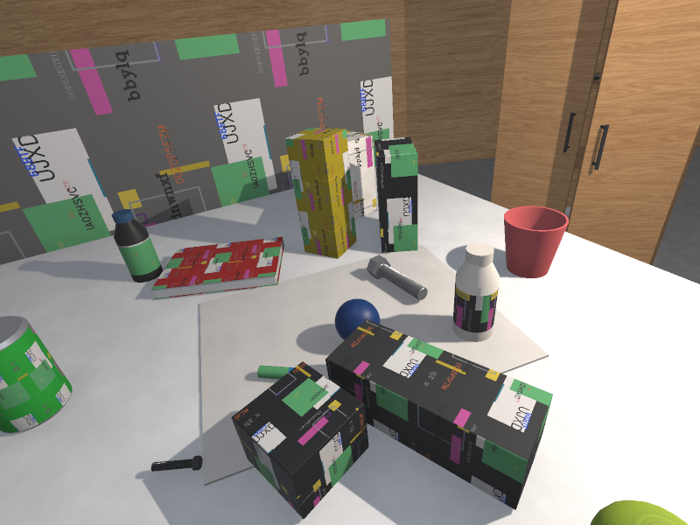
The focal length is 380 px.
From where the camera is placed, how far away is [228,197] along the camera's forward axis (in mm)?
948

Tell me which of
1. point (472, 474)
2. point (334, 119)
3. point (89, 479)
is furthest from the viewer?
point (334, 119)

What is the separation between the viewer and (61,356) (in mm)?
524

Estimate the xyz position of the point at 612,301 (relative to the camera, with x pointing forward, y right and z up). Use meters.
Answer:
(0.516, 0.353, -0.052)

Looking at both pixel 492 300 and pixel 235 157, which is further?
pixel 235 157

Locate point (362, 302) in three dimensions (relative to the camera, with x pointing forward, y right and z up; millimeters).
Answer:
(469, 16, -49)

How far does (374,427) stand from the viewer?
0.386m

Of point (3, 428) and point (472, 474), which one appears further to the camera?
point (3, 428)

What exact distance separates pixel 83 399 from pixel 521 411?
0.478m

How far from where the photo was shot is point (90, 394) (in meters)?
0.460

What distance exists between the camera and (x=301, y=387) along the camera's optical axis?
1.163 ft

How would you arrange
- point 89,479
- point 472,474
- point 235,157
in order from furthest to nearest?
point 235,157, point 89,479, point 472,474

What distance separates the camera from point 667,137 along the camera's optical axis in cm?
109.6

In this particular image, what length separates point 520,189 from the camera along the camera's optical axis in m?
1.490

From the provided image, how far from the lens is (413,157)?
0.589 metres

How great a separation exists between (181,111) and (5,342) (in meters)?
0.597

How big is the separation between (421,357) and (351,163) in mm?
484

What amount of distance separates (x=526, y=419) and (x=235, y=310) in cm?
41.5

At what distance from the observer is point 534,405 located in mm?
311

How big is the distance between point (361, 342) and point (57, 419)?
0.357 metres

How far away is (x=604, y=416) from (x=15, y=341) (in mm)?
591

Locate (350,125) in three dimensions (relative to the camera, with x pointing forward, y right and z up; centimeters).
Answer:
(102.0, 0.1, 36.4)

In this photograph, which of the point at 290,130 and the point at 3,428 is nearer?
the point at 3,428
